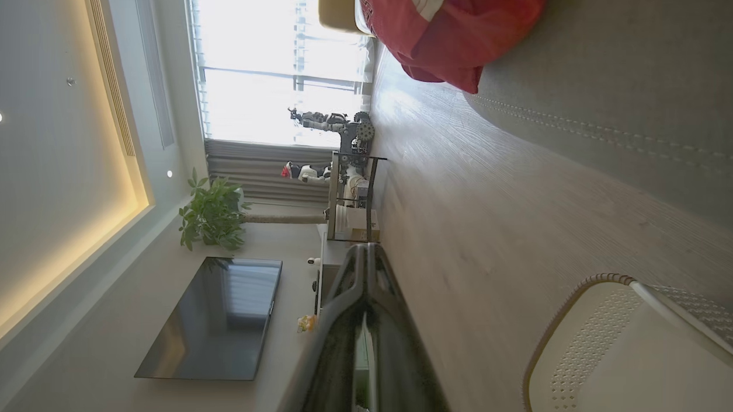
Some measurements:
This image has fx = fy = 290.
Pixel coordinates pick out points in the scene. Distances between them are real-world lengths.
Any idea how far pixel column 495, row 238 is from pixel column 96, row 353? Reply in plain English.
It's about 2.95 m.
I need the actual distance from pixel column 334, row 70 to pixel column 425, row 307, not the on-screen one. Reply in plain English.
Straight line: 3.40 m.
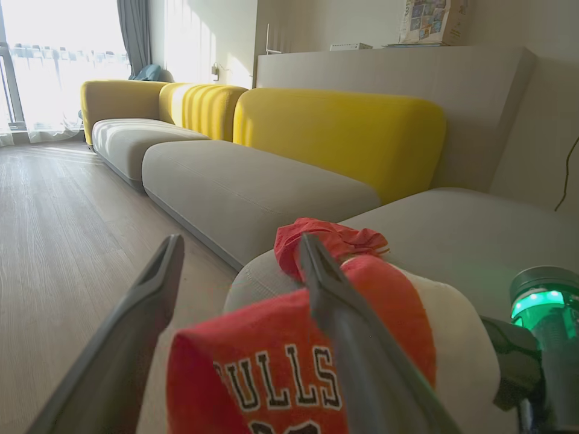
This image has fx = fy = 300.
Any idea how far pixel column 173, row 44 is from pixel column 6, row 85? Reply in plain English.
It's about 1.84 m.
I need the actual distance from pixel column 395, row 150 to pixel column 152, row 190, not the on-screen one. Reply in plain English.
Straight line: 1.21 m.
